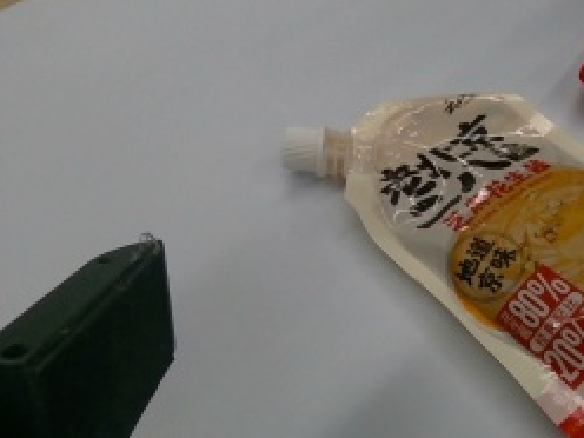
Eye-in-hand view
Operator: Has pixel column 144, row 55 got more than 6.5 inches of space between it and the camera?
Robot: yes
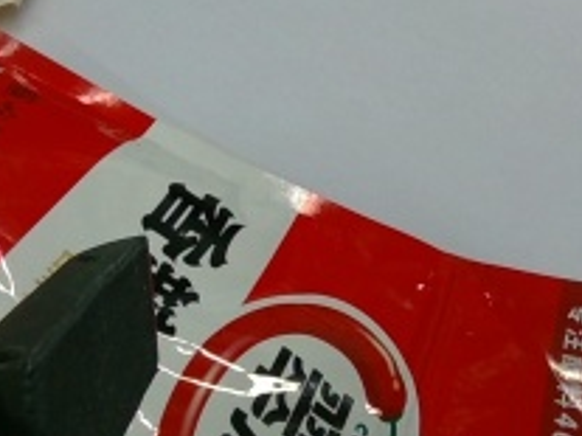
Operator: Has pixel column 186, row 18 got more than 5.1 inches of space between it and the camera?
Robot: yes
